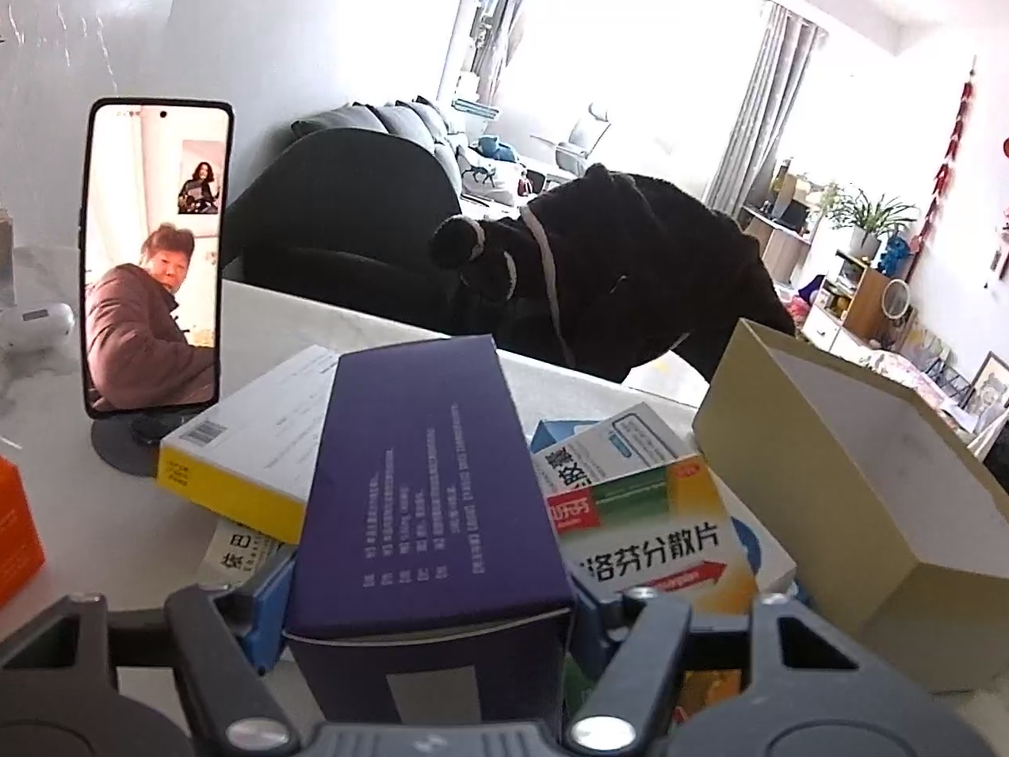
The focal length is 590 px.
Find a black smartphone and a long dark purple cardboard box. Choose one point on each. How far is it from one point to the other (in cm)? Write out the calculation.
Black smartphone: at (155, 165), depth: about 24.7 cm
Long dark purple cardboard box: at (433, 594), depth: about 11.1 cm
Gap across the image: about 20.9 cm
Depth gap = 24.7 - 11.1 = 13.6 cm
Total distance = sqrt(gap across the image^2 + depth gap^2) = sqrt(20.9^2 + 13.6^2) = 24.9 cm
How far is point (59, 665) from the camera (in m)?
0.076
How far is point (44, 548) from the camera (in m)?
0.247
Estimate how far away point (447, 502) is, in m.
0.130
